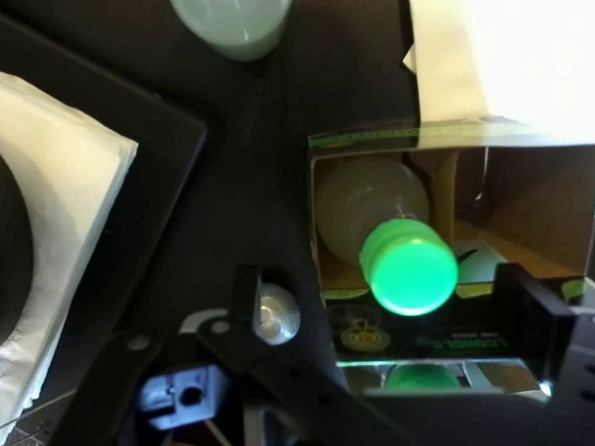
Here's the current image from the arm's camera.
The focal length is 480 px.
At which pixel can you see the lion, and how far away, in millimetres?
not found
what is distance of point column 412, row 341 to the camera
[millimetres]
160 mm
